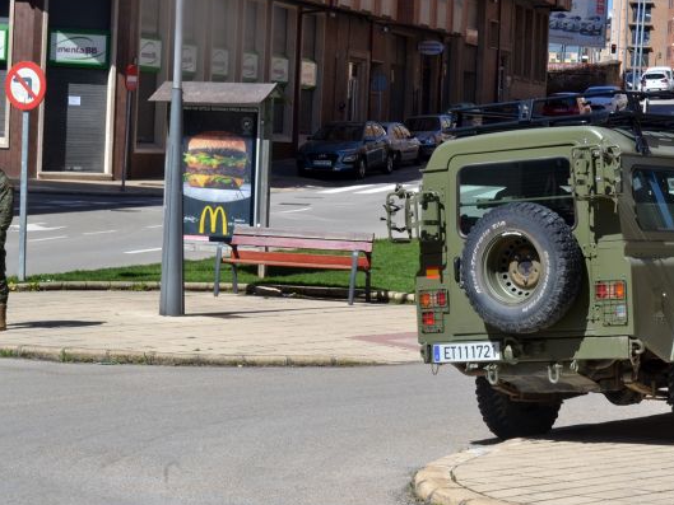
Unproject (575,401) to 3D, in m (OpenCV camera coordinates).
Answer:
(1.92, 1.20, 13.31)

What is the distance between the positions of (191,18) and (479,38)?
2959cm

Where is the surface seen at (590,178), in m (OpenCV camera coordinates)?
(1.54, -0.45, 9.99)

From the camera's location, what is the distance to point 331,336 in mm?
16894

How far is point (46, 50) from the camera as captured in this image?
44.5 metres

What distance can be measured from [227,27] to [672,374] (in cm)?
4199

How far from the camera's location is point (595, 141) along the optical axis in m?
10.1

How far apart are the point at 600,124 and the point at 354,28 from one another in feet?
169

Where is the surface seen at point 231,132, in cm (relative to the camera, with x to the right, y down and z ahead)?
(-149, -168, 2313)

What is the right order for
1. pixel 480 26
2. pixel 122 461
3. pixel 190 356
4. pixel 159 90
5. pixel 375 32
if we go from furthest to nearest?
pixel 480 26
pixel 375 32
pixel 159 90
pixel 190 356
pixel 122 461

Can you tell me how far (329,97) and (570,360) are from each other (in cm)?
4959

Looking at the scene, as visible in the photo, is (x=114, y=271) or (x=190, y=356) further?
(x=114, y=271)

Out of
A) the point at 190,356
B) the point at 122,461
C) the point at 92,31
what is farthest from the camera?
the point at 92,31

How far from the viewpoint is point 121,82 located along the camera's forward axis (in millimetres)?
45463

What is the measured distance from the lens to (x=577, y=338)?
398 inches

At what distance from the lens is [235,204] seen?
2320 cm

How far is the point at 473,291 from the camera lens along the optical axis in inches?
406

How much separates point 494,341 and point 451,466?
4.52 feet

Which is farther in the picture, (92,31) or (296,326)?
(92,31)

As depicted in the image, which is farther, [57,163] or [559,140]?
[57,163]

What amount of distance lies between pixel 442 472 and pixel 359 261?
38.9ft

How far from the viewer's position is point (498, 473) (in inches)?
356

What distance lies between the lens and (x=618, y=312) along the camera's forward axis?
9945 mm
